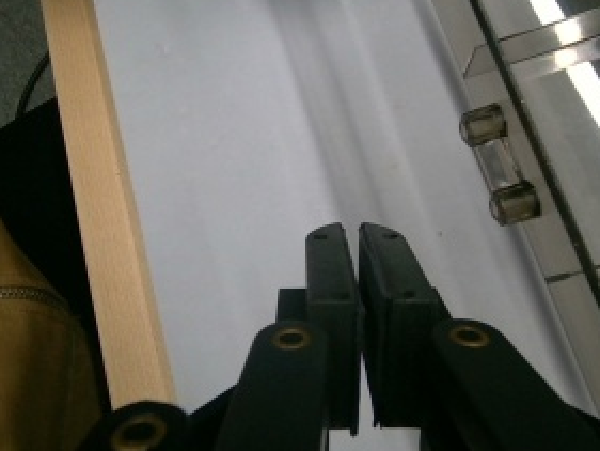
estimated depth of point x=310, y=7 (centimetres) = 23.3
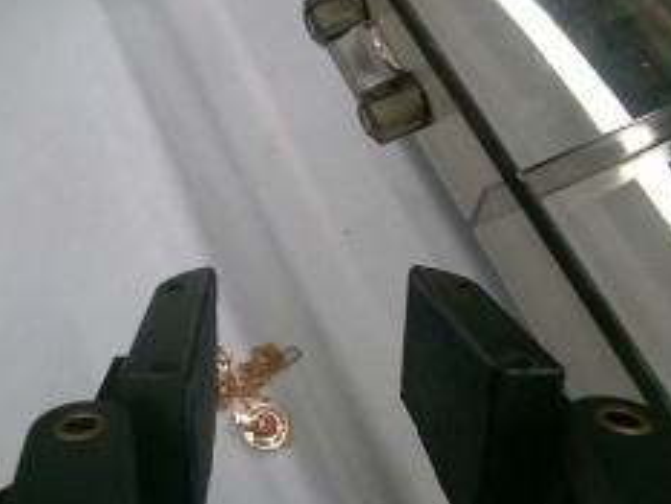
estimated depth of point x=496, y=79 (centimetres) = 21.5
